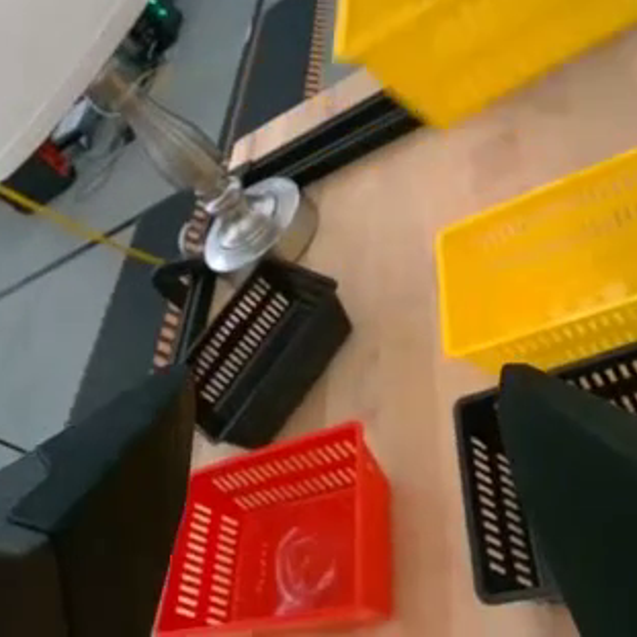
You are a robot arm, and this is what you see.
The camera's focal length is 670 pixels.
the black basket at pixel <291, 353> actual length (cm) = 15.8
